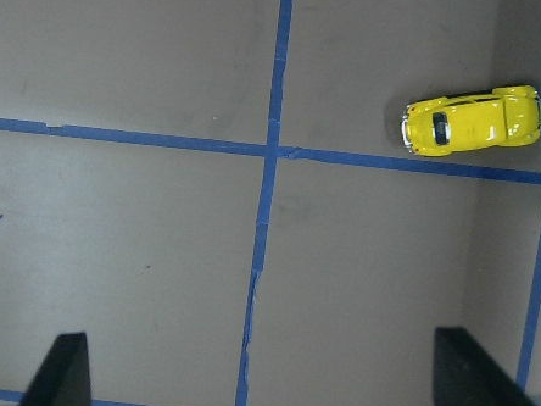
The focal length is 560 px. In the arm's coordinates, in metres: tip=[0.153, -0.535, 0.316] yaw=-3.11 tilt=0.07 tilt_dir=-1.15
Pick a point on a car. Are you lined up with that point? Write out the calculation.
Car: pixel (439, 126)
Spot straight below the gripper: (241, 195)
Error right in the picture ≈ 0.156 m
Error up in the picture ≈ 0.057 m
Picture right, in the arm's axes = (cos(yaw), sin(yaw)) = (cos(-3.11), sin(-3.11)) = (-1.000, -0.032)
Picture up, in the arm's axes = (-sin(yaw), cos(yaw)) = (0.032, -1.000)
Move = error right × picture right + error up × picture up = 0.156 × (-1.000, -0.032) + 0.057 × (0.032, -1.000) = (-0.154, -0.062) m
New position = tip + move = (0.153, -0.535) + (-0.154, -0.062) = (-0.001, -0.597) m
Length of the move = √((-0.154)² + (-0.062)²) = 0.166 m
Lined up (within 0.02 m)? 0.166 ≥ 0.02, so no
